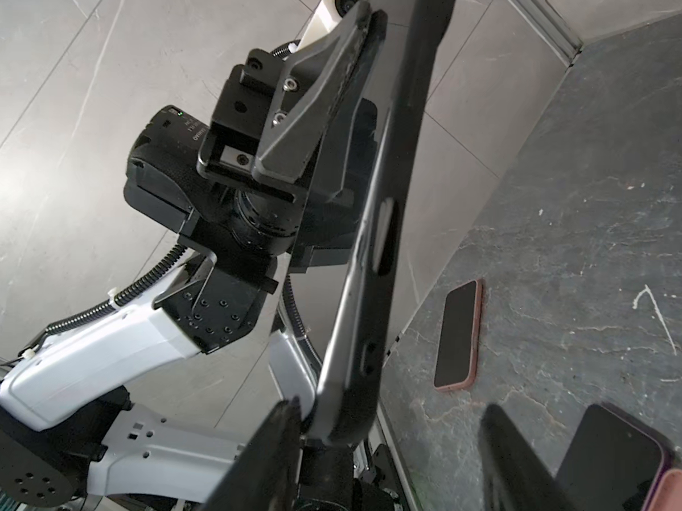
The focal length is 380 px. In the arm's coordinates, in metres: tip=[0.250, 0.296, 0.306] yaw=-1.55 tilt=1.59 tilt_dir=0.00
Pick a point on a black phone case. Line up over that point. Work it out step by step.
Black phone case: at (398, 143)
Going straight down, the gripper lands at: (385, 420)
Error right in the image ≈ 0.045 m
Error up in the image ≈ 0.030 m
Image right, in the arm's axes = (cos(yaw), sin(yaw)) = (cos(-1.55), sin(-1.55)) = (0.021, -1.000)
Image up, in the arm's axes = (-sin(yaw), cos(yaw)) = (1.000, 0.021)
Move = error right * image right + error up * image up = 0.045 * (0.021, -1.000) + 0.030 * (1.000, 0.021) = (0.031, -0.044) m
Target = tip + move = (0.250, 0.296) + (0.031, -0.044) = (0.281, 0.252) m
Distance to move = sqrt(0.031^2 + (-0.044)^2) = 0.054 m
Lined up to begin with (within 0.02 m)? 0.054 >= 0.02, so no
